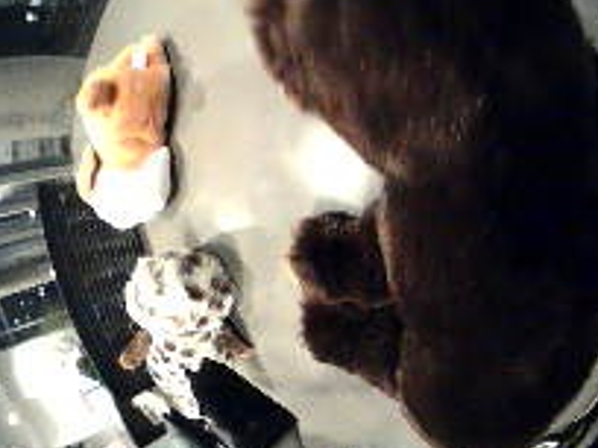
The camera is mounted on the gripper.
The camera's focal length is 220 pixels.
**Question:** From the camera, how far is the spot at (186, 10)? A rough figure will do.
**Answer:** Somewhere near 6 in.

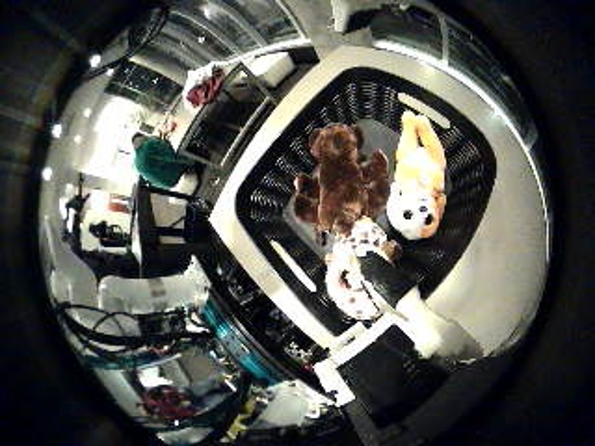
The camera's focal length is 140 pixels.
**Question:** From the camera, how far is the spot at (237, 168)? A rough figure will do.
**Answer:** Somewhere near 17 in.

